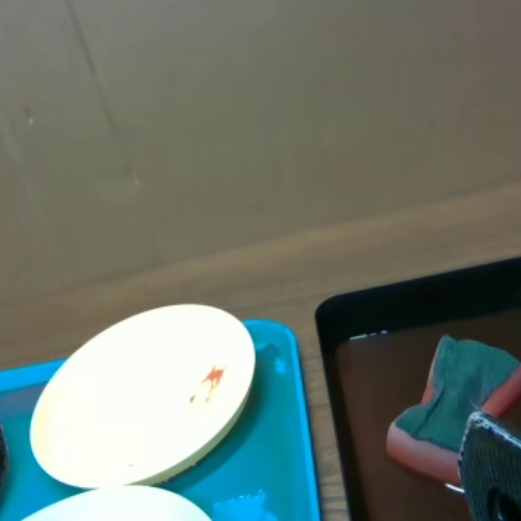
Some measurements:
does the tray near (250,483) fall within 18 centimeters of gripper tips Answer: no
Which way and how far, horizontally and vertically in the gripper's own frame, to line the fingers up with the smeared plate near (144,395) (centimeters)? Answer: Shift 7.3 centimeters left and 19.5 centimeters down.
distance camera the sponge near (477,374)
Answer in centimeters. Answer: It's 29.0 centimeters away.
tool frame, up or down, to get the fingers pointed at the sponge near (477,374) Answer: It's down.
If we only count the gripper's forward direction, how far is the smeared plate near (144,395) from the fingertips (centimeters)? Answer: 24.3 centimeters or so.
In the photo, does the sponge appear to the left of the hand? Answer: no
